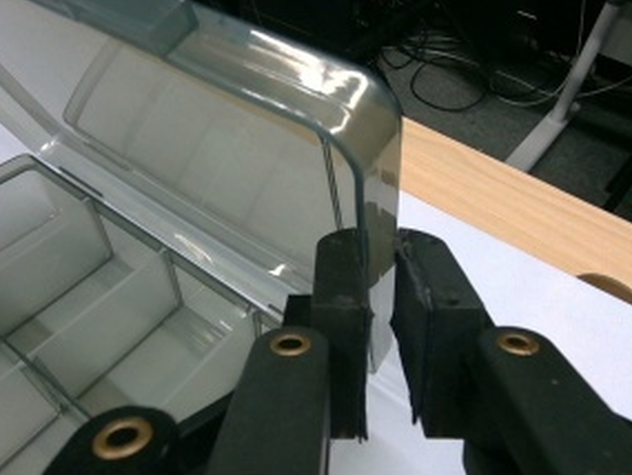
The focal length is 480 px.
Input: Straight-line distance, the surface at [595, 191] to the surface at [460, 3]? Reply in plain English.
Output: A straight line from the surface at [595, 191] to the surface at [460, 3] would be 2.6 ft long.
Input: Which one is closer up, the surface at [595, 191] or the surface at [599, 418]? Reply in plain English.
Output: Depth-wise, of the surface at [595, 191] and the surface at [599, 418], the nearer is the surface at [599, 418].
Input: ok so the surface at [460, 3] and the surface at [630, 21], which one is further away from the camera in this shot
Reply in plain English.
Output: Out of the surface at [460, 3] and the surface at [630, 21], the one further from the camera is the surface at [460, 3].
Input: What's the camera's distance to the surface at [351, 56]? Reply in plain English.
Output: The camera is separated from the surface at [351, 56] by 5.0 ft.
Input: How far is the surface at [460, 289] to the surface at [457, 61]? Reply in plain English.
Output: Straight-line distance, the surface at [460, 289] to the surface at [457, 61]: 5.9 ft.
Input: Please compute the straight-line distance between the surface at [351, 56] and the surface at [599, 418]. Reply in plain English.
Output: The segment joining the surface at [351, 56] and the surface at [599, 418] has a length of 5.2 ft.
Input: Which is nearest the camera out of the surface at [460, 289] and the surface at [457, 61]? Reply in plain English.
Output: Of the surface at [460, 289] and the surface at [457, 61], the one in front from the camera's view is the surface at [460, 289].
